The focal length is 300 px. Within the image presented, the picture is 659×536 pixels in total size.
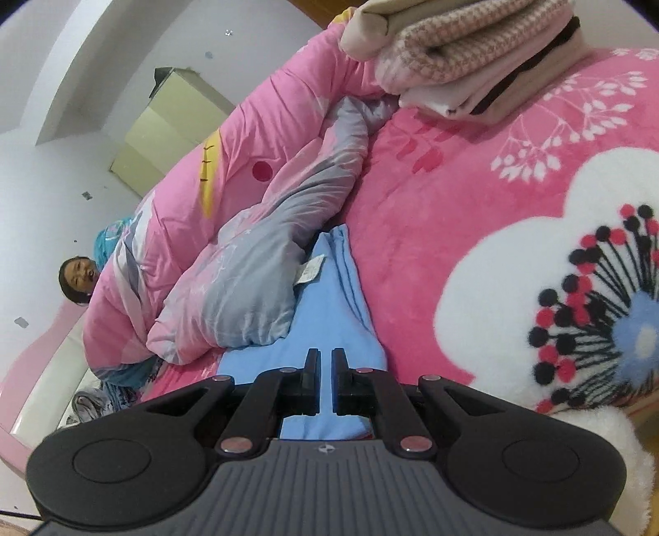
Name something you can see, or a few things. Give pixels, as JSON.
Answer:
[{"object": "person", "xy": [78, 280]}, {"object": "blue cloth", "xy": [330, 305]}, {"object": "quilt", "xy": [231, 231]}]

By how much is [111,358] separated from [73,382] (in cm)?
72.3

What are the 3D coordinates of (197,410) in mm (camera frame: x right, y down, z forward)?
(-32, 31, 65)

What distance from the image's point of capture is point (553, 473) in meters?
0.038

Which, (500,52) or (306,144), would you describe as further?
(306,144)

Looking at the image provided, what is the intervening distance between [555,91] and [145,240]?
806 mm

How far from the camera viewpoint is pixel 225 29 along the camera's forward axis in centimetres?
177.1

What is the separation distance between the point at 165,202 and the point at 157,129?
183.3 centimetres

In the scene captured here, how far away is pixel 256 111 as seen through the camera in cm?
62.7

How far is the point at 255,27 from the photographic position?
1786 mm

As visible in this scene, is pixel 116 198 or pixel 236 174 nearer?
pixel 236 174

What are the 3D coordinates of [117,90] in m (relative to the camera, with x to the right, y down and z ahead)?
(-1.978, -1.788, 1.927)

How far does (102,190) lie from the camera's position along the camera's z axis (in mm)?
1893

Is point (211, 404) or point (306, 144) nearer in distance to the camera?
point (211, 404)

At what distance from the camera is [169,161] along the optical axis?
204.4 cm

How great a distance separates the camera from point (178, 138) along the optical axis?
194.6 cm

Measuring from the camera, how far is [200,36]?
1785mm

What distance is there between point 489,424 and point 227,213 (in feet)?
2.218
